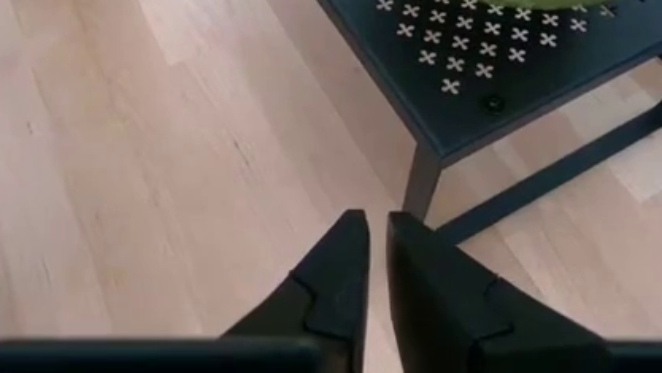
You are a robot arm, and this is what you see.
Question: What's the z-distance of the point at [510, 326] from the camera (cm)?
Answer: It's about 6.3 cm away.

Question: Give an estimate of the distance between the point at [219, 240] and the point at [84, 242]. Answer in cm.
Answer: Approximately 8.6 cm.

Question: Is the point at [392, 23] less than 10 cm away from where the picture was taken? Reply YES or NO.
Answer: NO

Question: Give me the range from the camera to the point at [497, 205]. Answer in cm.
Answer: It's about 33.7 cm away.

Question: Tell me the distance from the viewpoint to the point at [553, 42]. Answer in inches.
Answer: Depth: 8.0 in.

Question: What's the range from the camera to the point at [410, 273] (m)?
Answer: Somewhere near 0.086 m.

